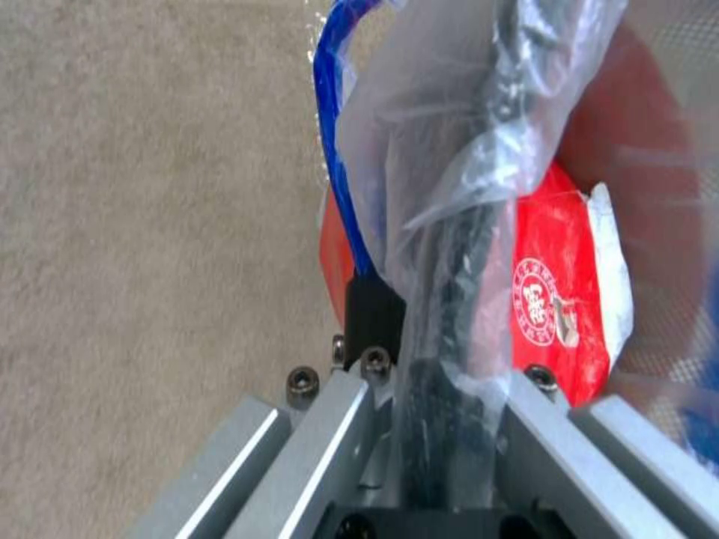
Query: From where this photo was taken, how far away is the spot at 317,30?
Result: 48.4cm.
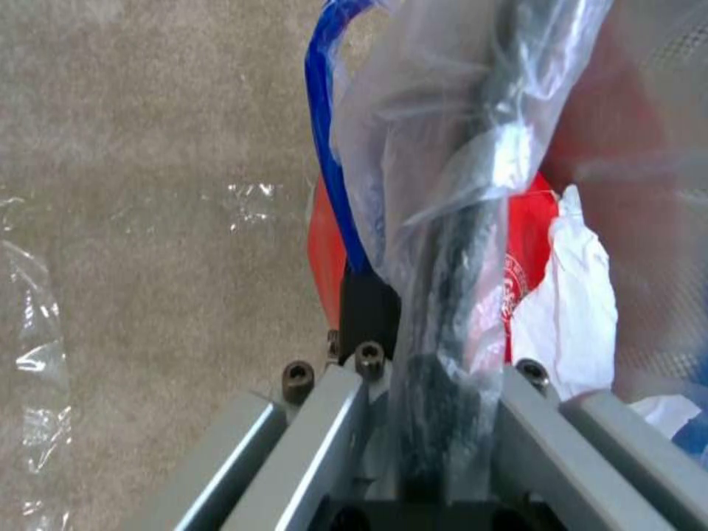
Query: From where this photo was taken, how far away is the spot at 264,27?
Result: 46.3cm.
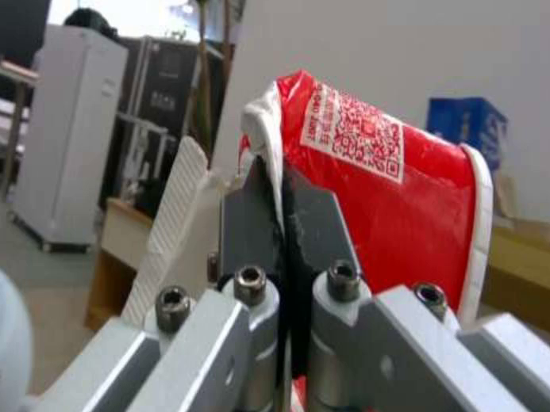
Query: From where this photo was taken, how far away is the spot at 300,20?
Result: 212.9cm.
